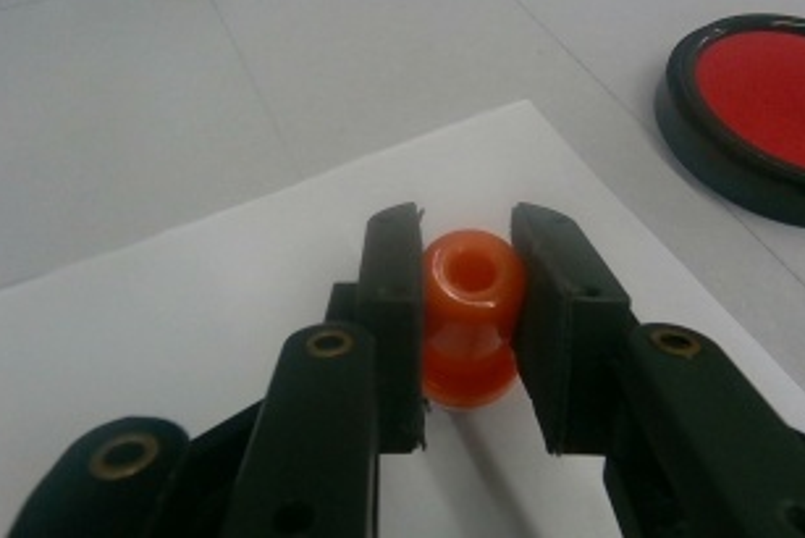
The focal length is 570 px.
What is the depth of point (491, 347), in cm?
9.2
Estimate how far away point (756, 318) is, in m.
0.125
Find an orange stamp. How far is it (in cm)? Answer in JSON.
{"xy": [468, 316], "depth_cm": 8.8}
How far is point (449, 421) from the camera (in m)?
0.099
